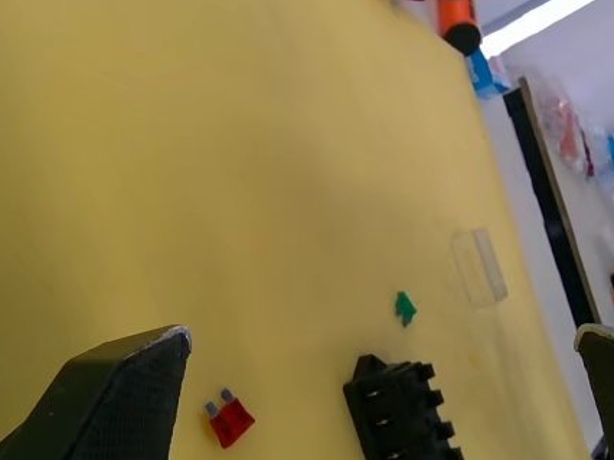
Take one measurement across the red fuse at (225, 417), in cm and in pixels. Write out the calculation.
True span ≈ 1.6 cm
Edges: (213, 403), (240, 435)
Apparent span = √((240 - 213)² + (435 - 403)²) = 42 px
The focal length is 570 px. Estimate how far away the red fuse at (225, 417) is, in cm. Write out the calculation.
Depth = focal length × true span / apparent span = 570 × 1.6 / 42 = 21.7 cm
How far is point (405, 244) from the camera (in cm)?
38.2
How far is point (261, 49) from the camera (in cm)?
31.6
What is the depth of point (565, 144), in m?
1.212
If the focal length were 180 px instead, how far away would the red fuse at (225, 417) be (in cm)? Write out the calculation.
Depth = focal length × true span / apparent span = 180 × 1.6 / 42 = 6.9 cm
